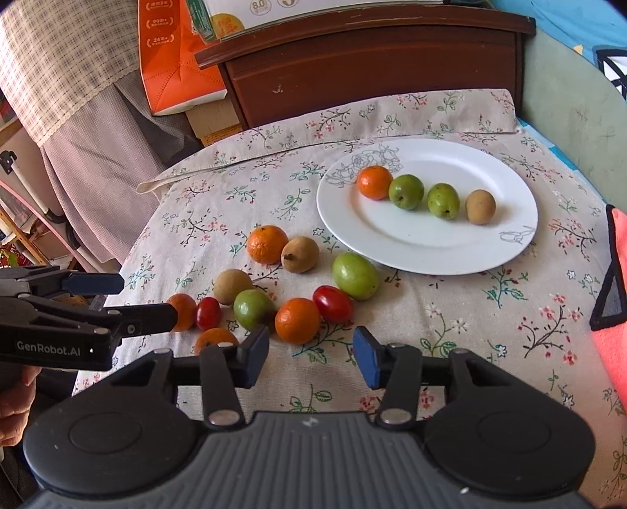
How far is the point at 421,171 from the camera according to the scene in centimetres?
27.6

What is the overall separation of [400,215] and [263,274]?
0.408 feet

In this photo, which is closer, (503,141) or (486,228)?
(486,228)

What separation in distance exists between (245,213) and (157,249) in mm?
111

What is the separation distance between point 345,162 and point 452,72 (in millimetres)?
233

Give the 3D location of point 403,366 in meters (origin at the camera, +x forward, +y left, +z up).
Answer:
(0.081, -0.028, -0.031)

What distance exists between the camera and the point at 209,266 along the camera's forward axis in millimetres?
261

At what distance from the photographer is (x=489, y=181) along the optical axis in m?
0.24

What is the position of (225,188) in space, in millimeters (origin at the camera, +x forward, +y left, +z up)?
(350, 107, 95)

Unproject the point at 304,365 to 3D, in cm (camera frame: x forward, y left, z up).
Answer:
(17.4, 0.3, -6.4)

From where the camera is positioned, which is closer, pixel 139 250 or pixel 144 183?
pixel 139 250

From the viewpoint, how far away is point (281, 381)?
171mm

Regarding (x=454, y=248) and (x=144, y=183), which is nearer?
(x=454, y=248)

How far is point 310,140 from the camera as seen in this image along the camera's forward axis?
37.1 centimetres

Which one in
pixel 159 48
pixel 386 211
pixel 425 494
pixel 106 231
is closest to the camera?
pixel 425 494

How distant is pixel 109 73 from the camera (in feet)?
1.19

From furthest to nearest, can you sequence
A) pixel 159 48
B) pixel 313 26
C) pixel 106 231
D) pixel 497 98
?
1. pixel 106 231
2. pixel 159 48
3. pixel 497 98
4. pixel 313 26

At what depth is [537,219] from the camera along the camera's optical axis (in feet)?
0.61

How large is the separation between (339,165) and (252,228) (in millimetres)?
111

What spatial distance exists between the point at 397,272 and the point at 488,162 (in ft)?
0.58

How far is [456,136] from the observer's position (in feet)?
1.08

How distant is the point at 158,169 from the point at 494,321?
0.59m

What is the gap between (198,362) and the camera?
8.6cm
